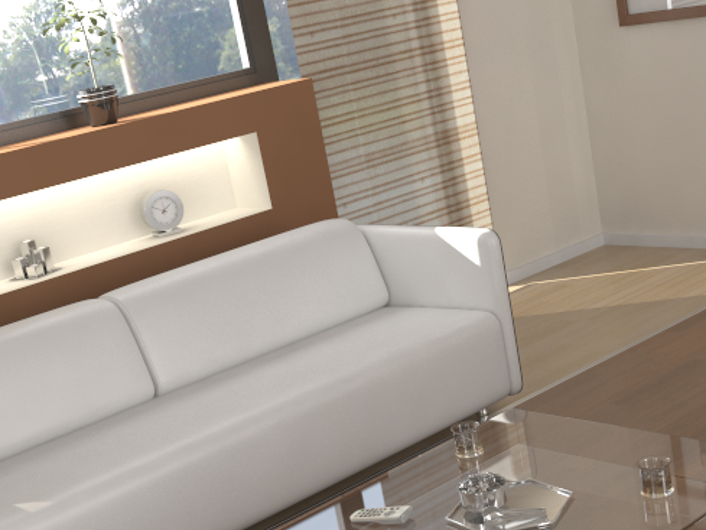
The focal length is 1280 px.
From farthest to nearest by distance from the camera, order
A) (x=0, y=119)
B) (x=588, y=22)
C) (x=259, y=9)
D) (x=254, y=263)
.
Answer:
(x=588, y=22), (x=259, y=9), (x=0, y=119), (x=254, y=263)

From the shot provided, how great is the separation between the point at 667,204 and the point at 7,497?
3957mm

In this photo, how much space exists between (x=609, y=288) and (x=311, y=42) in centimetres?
176

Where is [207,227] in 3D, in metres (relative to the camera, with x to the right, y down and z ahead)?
(-0.57, -0.15, 5.09)

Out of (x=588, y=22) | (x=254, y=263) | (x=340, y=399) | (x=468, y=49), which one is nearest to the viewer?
(x=340, y=399)

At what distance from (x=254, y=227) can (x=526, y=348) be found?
3.97 feet

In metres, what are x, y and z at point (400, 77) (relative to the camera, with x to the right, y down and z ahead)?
(0.21, -0.83, 5.78)

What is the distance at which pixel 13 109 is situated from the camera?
4902 mm

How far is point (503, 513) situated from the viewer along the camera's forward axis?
294 cm

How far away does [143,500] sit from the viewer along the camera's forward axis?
11.6ft

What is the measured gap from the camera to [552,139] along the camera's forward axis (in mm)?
6479

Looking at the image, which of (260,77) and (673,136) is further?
(673,136)

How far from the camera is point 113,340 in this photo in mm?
4151

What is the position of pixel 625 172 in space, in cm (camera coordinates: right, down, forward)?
(139, -47, 654)

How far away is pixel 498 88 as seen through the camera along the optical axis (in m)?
6.22

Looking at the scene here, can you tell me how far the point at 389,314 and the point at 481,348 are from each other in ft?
1.54

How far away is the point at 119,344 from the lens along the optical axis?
13.6 feet

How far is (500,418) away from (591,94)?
334 cm

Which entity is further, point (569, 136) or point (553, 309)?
point (569, 136)

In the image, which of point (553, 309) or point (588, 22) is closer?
point (553, 309)

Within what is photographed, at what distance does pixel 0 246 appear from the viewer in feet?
15.7

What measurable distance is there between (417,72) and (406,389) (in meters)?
2.12

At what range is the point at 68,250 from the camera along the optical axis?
4.96 meters
